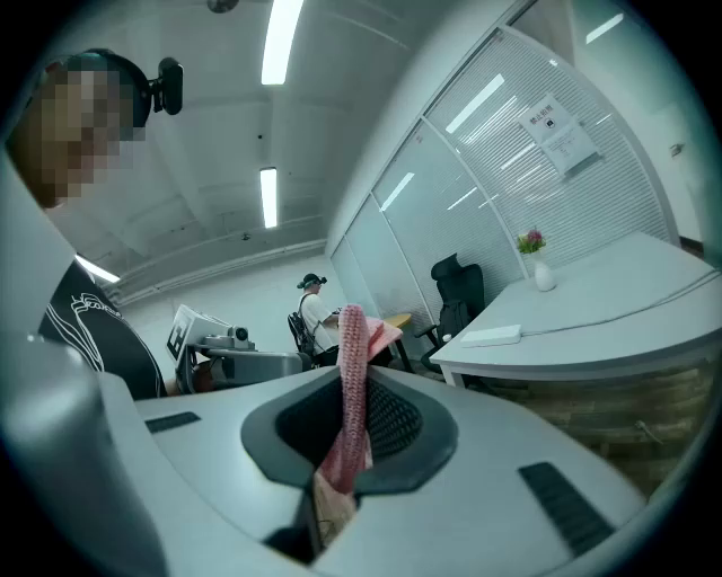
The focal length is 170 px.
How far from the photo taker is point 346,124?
2068 millimetres

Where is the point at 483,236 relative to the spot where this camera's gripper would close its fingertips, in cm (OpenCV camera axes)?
(102.4, -42.5, 107.0)

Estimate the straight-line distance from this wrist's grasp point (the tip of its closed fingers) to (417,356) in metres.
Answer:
2.592

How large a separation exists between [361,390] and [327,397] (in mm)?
19

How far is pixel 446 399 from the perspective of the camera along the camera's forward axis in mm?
61

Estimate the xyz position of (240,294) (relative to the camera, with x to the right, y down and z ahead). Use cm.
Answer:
(-266.3, 29.4, 342.1)

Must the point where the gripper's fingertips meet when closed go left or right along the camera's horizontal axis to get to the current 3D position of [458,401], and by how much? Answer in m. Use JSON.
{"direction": "right", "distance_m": 0.050}

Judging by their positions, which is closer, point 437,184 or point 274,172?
point 437,184

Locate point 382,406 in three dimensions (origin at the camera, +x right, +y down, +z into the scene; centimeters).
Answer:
(1.3, 6.6, 7.8)

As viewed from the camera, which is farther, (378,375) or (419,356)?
(419,356)

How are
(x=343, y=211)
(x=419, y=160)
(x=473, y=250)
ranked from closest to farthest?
(x=473, y=250) → (x=419, y=160) → (x=343, y=211)

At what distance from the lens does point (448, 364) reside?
543 mm

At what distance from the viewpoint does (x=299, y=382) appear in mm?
76

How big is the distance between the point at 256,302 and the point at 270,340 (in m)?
0.910

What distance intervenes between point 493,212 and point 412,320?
1624mm

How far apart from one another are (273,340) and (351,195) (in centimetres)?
330.0

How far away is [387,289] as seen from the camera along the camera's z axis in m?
2.540

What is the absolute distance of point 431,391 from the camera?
6.9cm

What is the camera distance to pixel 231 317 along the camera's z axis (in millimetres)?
3234

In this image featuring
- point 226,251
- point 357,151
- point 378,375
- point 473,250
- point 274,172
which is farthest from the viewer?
point 226,251

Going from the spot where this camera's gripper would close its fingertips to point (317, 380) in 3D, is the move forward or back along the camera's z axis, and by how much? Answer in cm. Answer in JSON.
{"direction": "back", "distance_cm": 2.6}

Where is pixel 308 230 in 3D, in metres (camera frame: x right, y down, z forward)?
(-1.264, -1.314, 4.153)

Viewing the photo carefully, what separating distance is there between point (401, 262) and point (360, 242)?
96.0 cm

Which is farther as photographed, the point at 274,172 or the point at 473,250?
the point at 274,172

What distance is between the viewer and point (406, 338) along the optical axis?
96.02 inches

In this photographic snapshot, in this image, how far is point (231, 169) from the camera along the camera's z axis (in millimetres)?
2113

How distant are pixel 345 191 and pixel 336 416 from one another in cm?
307.3
